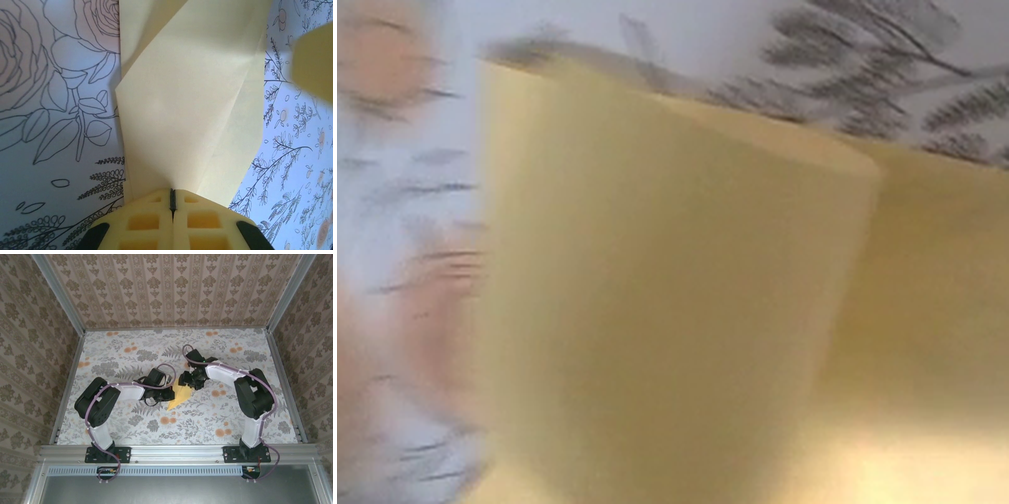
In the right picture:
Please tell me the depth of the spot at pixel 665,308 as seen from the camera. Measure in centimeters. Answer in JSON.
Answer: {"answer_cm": 11.3}
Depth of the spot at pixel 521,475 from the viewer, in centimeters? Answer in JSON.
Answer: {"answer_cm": 13.7}
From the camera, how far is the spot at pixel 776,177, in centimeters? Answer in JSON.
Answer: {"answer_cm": 10.6}
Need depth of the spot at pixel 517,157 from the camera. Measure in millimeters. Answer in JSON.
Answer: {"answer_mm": 127}
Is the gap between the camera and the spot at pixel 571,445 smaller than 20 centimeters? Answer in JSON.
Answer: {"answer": true}
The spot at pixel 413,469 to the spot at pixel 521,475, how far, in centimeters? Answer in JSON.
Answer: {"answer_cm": 2.2}
